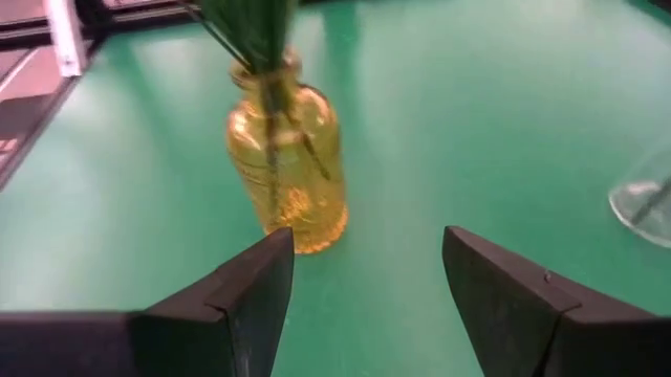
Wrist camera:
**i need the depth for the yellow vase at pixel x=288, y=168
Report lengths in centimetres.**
17.1 centimetres

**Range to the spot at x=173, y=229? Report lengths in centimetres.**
26.7 centimetres

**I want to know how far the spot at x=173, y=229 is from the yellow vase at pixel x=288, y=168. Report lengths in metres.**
0.148 metres

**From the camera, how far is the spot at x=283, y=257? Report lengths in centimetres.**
8.8 centimetres

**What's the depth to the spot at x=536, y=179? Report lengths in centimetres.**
26.3 centimetres

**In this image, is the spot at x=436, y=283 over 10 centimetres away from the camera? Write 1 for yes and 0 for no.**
1

